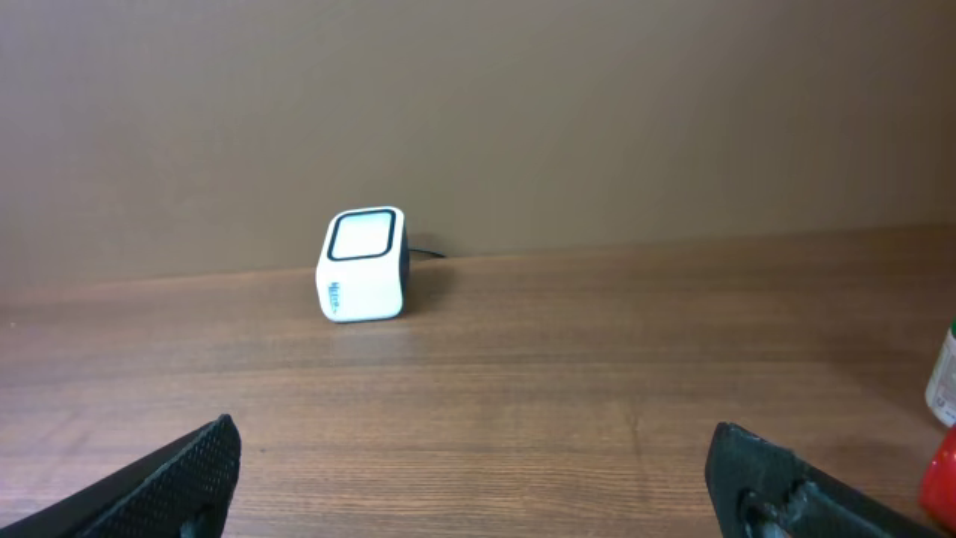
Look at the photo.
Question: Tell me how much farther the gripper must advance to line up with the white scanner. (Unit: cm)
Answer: Close to 38.3 cm.

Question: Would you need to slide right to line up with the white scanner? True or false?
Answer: False.

